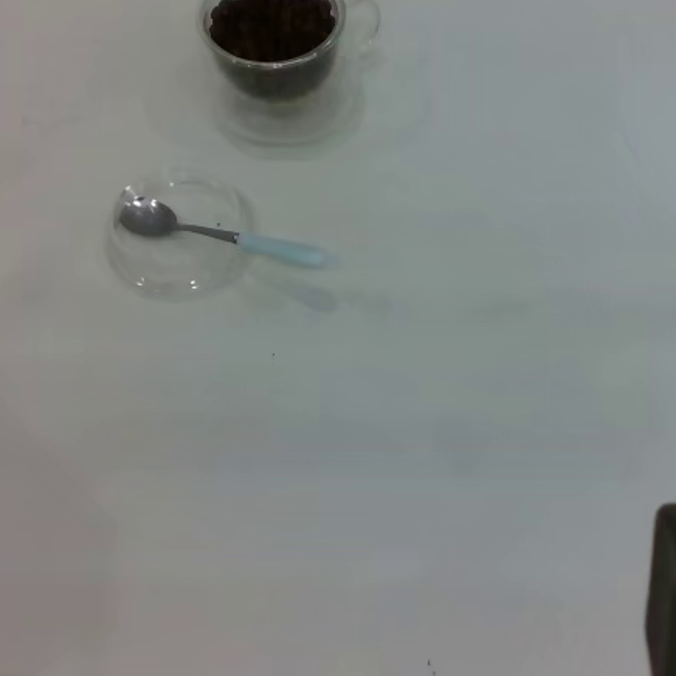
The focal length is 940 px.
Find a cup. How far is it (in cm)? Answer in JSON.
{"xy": [289, 101], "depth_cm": 58.4}
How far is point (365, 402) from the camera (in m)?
0.512
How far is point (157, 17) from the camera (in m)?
0.665
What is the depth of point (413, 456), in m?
0.496
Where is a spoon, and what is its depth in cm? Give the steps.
Location: (144, 217)
Endpoints: (122, 211), (327, 257)
Apparent size = √((327 - 122)² + (257 - 211)²) = 210 px
Actual size ≈ 12.7 cm
Depth = focal length × actual size / apparent size = 940 × 12.7 / 210 = 56.8 cm
